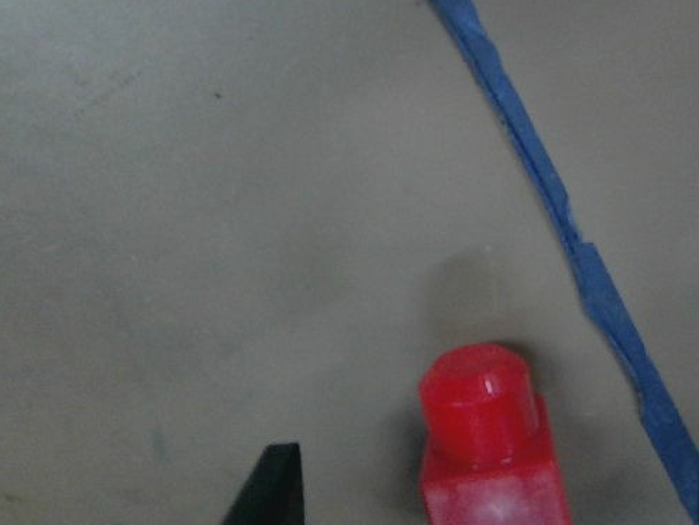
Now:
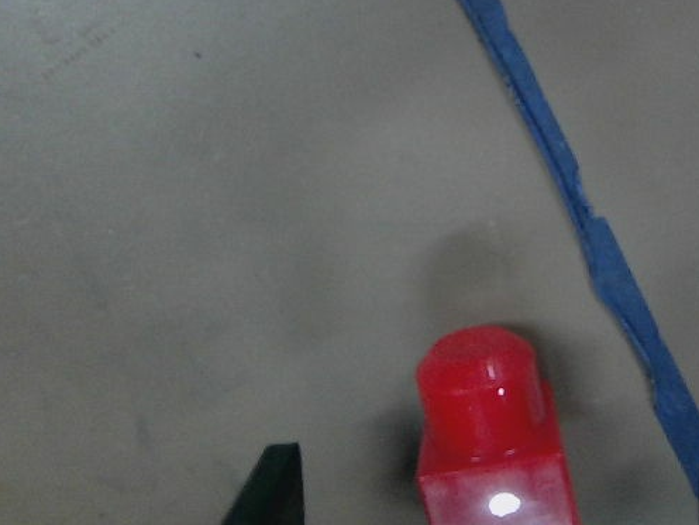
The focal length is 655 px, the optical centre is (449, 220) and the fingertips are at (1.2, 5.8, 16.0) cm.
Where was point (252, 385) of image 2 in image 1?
[264, 400]
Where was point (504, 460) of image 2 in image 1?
[501, 468]
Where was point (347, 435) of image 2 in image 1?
[353, 445]
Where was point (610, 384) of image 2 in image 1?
[600, 397]
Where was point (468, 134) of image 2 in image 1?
[466, 167]
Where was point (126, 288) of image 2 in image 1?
[146, 310]
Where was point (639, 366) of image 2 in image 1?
[626, 380]
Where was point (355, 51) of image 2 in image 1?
[362, 92]
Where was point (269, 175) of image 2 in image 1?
[282, 205]
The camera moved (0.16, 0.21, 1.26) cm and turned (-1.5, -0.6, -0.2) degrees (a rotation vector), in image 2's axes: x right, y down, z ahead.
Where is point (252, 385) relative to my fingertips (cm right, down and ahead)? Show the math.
In image 1: (264, 400)
Lens distortion: small
With the camera's turn undone = (264, 400) rotated by (1.5, 0.6, 0.2) degrees = (272, 381)
Parallax in x = 272 - 252 = 20 px
Pixels from centre = 272 - 449 = -177 px
Depth = (focal length * move right - pixels from centre * move ahead) / parallax = (655 * 0.16 - (-177) * 1.26) / 20 = (104.8 - (-223.02)) / 20 = 327.82 / 20 = 16.4 cm
Right of the camera = (x - centre x) * depth / focal length = (252 - 449) * 16.4 / 655 = -4.9 cm
Down from the camera = (y - centre y) * depth / focal length = (385 - 220) * 16.4 / 655 = 4.1 cm
Offset = (right, down, depth) - fingertips = (-4.9, 4.1, 16.4) - (1.2, 5.8, 16.0) = (-6.1, -1.7, 0.4) cm
Would closing now pinch that exact spot? no
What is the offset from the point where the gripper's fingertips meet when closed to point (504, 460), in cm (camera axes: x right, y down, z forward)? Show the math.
In image 1: (501, 468)
Lens distortion: small
With the camera's turn undone = (501, 468) rotated by (1.5, 0.6, 0.2) degrees = (507, 449)
Parallax in y = 449 - 460 = -11 px
Pixels from centre = 449 - 220 = 229 px
Depth = (focal length * move down - pixels from centre * move ahead) / parallax = (655 * 0.21 - 229 * 1.26) / (-11) = (137.55 - 288.54) / (-11) = -150.99 / (-11) = 13.7 cm
Right of the camera = (x - centre x) * depth / focal length = (504 - 449) * 13.7 / 655 = 1.2 cm
Down from the camera = (y - centre y) * depth / focal length = (460 - 220) * 13.7 / 655 = 5.0 cm
Offset = (right, down, depth) - fingertips = (1.2, 5.0, 13.7) - (1.2, 5.8, 16.0) = (0.0, -0.8, -2.3) cm
Would closing now pinch that exact spot? yes
